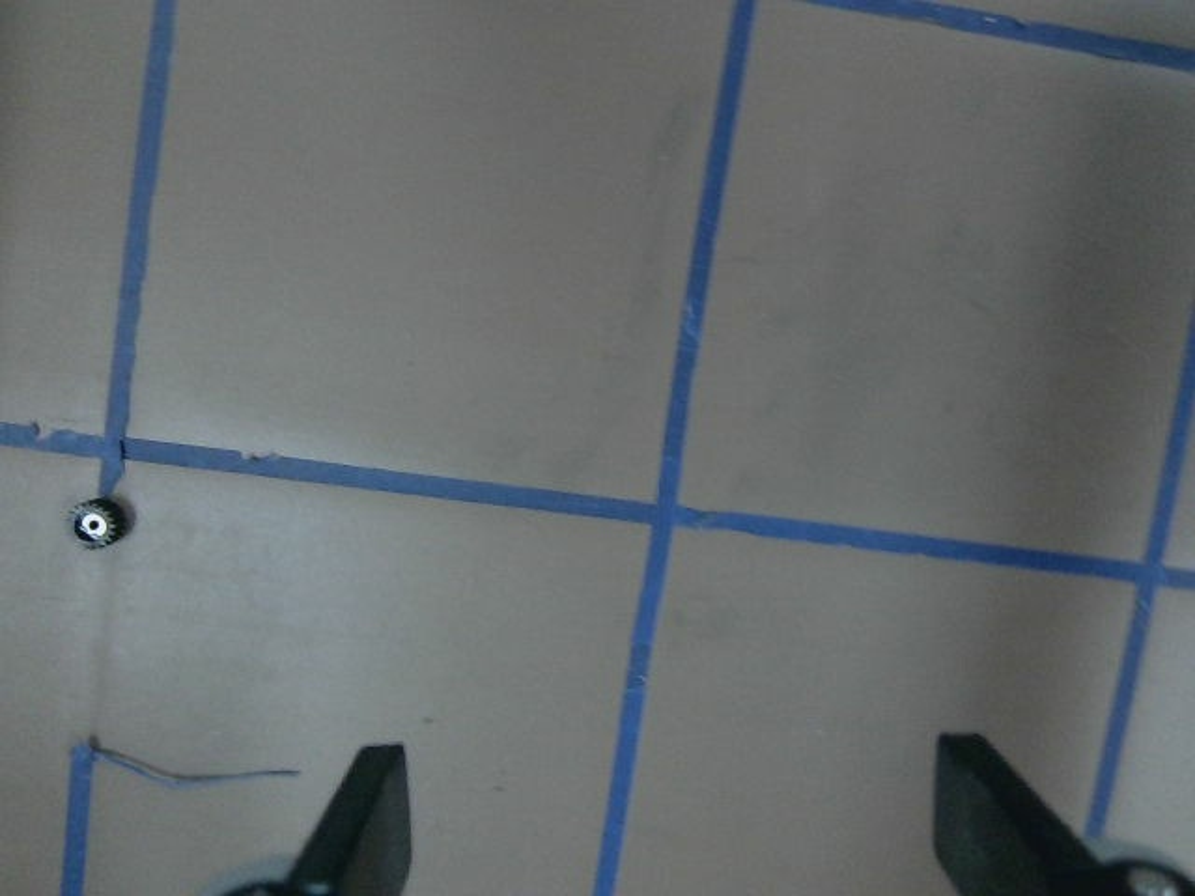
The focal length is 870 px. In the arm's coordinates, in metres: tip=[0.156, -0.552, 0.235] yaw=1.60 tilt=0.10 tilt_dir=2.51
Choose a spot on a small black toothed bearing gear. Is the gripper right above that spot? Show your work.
Small black toothed bearing gear: at (98, 521)
Spot straight below the gripper: (597, 558)
Gap right in the image ~ -0.219 m
Gap up in the image ~ 0.024 m
Image right, in the arm's axes = (cos(yaw), sin(yaw)) = (cos(1.60), sin(1.60)) = (-0.029, 1.000)
Image up, in the arm's axes = (-sin(yaw), cos(yaw)) = (-1.000, -0.029)
Move = gap right * image right + gap up * image up = -0.219 * (-0.029, 1.000) + 0.024 * (-1.000, -0.029) = (-0.018, -0.220) m
Goal = tip + move = (0.156, -0.552) + (-0.018, -0.220) = (0.138, -0.772) m
Distance to move = sqrt((-0.018)**2 + (-0.220)**2) = 0.221 m
Lined up (within 0.02 m)? 0.221 >= 0.02, so no
